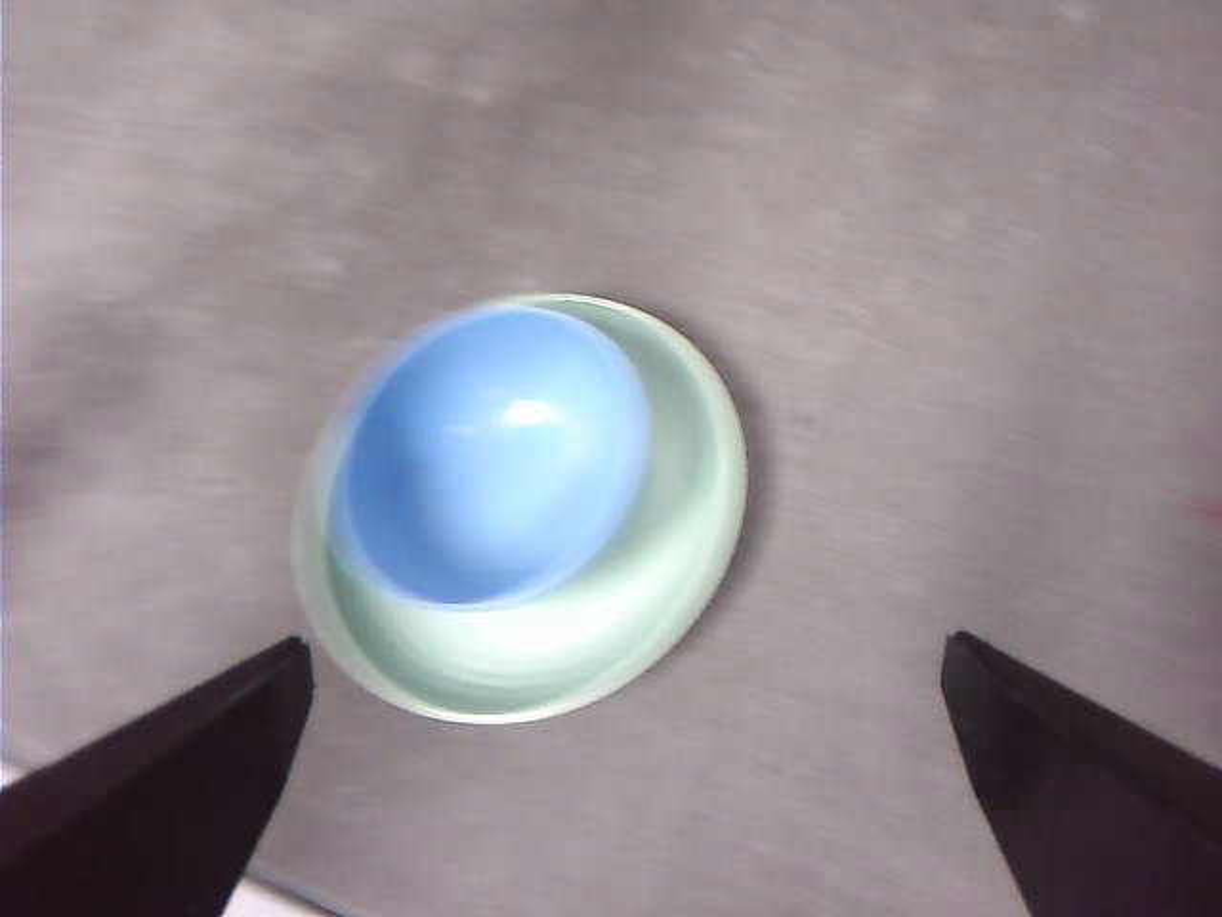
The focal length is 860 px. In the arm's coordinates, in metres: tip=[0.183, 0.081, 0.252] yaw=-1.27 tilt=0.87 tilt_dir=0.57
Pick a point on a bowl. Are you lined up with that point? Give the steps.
Bowl: at (499, 457)
Spot straight below the gripper: (811, 798)
Offset right in the image ≈ -0.133 m
Offset up in the image ≈ 0.153 m
Image right, in the arm's axes = (cos(yaw), sin(yaw)) = (cos(-1.27), sin(-1.27)) = (0.296, -0.955)
Image up, in the arm's axes = (-sin(yaw), cos(yaw)) = (0.955, 0.296)
Move = offset right * image right + offset up * image up = -0.133 * (0.296, -0.955) + 0.153 * (0.955, 0.296) = (0.107, 0.172) m
Goal = tip + move = (0.183, 0.081) + (0.107, 0.172) = (0.290, 0.253) m
Length of the move = sqrt(0.107^2 + 0.172^2) = 0.203 m
Lined up (within 0.02 m)? 0.203 >= 0.02, so no
